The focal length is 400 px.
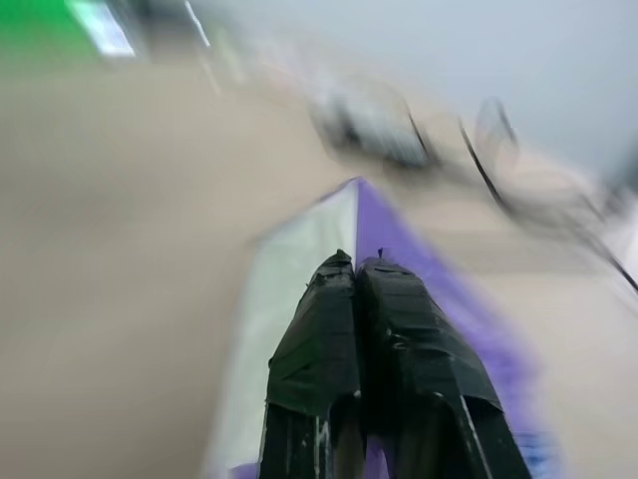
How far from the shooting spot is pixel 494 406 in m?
0.057

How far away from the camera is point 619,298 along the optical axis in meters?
0.329

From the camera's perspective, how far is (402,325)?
0.210 feet

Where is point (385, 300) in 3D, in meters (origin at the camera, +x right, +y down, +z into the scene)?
(0.013, 0.011, 0.070)

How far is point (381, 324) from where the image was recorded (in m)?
0.066

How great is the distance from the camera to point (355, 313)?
2.69 inches

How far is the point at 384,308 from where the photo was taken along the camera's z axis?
0.068m

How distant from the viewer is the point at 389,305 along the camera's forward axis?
0.225ft

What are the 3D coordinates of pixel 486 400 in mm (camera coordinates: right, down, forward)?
(25, 24, 57)

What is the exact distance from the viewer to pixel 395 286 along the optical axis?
7.4cm

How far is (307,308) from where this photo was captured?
7.0 centimetres
